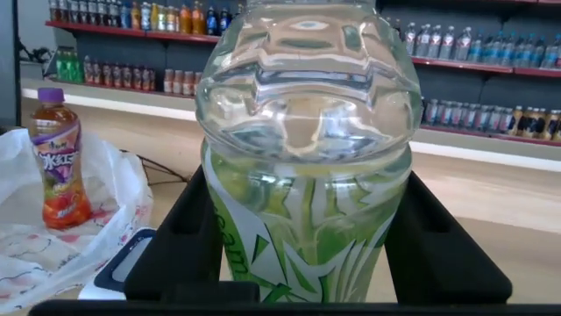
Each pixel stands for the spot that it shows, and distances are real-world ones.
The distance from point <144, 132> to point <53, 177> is 0.303 m.
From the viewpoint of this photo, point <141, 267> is 0.068 m away.
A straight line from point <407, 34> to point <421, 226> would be 1.996 m long.
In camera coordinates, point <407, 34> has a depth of 1.765 m.
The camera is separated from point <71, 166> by 0.446 m.
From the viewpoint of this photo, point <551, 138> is 1.640 m away.
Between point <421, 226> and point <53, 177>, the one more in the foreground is point <421, 226>.
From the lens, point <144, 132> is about 0.726 m away.
